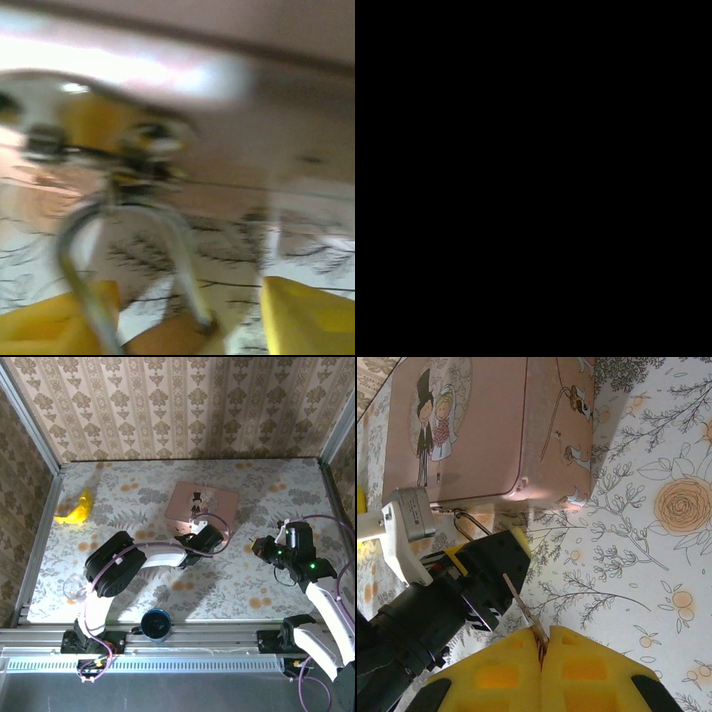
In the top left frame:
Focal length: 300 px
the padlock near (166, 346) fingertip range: 1.8 centimetres
